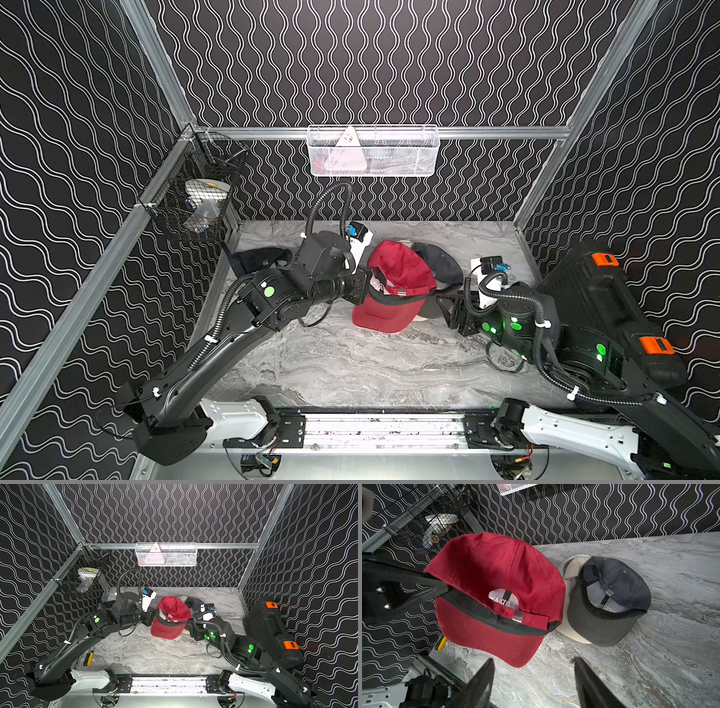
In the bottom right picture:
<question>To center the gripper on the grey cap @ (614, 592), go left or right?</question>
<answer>Right, judging by the image.</answer>
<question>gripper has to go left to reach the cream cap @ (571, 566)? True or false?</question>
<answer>False</answer>
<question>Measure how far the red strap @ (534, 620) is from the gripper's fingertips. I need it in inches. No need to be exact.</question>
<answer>About 5 inches from the red strap @ (534, 620).</answer>
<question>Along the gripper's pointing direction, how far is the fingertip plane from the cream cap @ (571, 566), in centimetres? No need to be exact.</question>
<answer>35 centimetres along the approach axis.</answer>
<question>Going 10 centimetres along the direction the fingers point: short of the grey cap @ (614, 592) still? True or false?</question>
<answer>True</answer>
